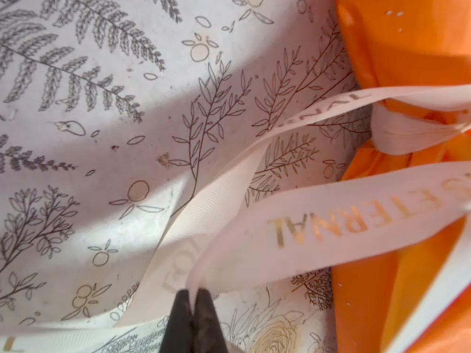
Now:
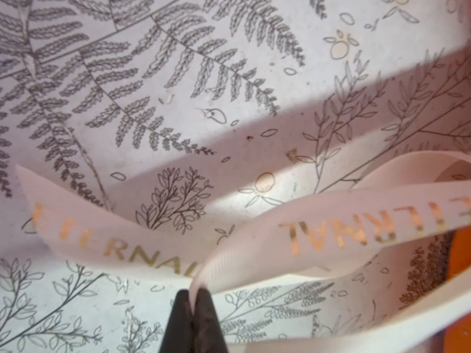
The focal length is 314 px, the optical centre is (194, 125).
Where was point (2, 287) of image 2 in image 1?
out of view
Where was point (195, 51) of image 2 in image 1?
[37, 61]
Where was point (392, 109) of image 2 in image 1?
[259, 105]
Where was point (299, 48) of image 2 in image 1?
[156, 52]
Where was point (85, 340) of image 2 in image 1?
out of view
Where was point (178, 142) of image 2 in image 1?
[30, 160]
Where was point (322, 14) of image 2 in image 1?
[177, 18]
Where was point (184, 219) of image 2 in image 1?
[49, 242]
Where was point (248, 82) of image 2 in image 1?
[105, 90]
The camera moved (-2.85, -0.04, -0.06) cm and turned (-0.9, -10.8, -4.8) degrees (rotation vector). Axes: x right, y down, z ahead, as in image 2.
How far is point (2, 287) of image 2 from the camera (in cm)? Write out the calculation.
In image 1: out of view, so can't triangulate
Depth ~ 10.6 cm
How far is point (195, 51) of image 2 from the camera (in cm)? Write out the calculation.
In image 1: (37, 61)
Lens distortion: small
Without the rotation = (37, 61) rotated by (0.9, 10.8, 4.8) degrees = (110, 51)
Shift in x = 110 - 195 = -85 px
Pixels from centre = 110 - 194 = -84 px
Depth = (focal length * move right - pixels from centre * move ahead) / shift = (314 * (-2.85) - (-84) * (-0.06)) / (-85) = (-894.9 - 5.04) / (-85) = -899.94 / (-85) = 10.6 cm
